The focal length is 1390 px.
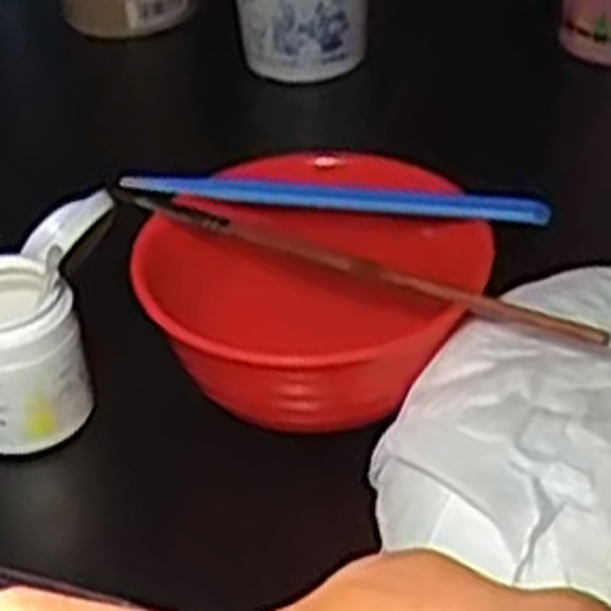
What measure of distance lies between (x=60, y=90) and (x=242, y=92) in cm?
10.7

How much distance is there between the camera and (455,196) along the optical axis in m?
0.450

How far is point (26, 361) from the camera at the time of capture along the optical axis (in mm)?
424

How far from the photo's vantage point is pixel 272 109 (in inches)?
26.03

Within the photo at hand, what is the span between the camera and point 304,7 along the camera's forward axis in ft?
2.033

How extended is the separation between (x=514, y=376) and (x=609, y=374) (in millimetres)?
28

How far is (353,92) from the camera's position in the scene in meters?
0.650

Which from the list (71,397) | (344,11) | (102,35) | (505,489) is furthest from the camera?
(102,35)

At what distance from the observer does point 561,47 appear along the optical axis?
64.8cm

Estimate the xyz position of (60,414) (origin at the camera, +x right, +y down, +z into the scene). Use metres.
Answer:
(-0.078, 0.035, 0.439)

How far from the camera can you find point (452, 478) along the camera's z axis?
14.84 inches

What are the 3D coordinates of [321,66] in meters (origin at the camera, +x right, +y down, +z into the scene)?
(0.007, -0.108, 0.640)

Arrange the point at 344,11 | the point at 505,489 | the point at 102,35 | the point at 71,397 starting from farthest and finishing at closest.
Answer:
the point at 102,35 > the point at 344,11 > the point at 71,397 > the point at 505,489

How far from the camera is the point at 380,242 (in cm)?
45.2

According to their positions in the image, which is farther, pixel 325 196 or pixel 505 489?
pixel 325 196

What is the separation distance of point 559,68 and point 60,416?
32.1 centimetres

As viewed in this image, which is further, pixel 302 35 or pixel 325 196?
pixel 302 35

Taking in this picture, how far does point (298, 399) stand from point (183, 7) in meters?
0.329

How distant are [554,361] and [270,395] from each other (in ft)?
0.276

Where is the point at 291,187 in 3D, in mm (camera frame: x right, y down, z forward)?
(-5, -39, 460)

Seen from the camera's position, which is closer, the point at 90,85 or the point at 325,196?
the point at 325,196

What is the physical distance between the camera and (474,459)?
37.7cm
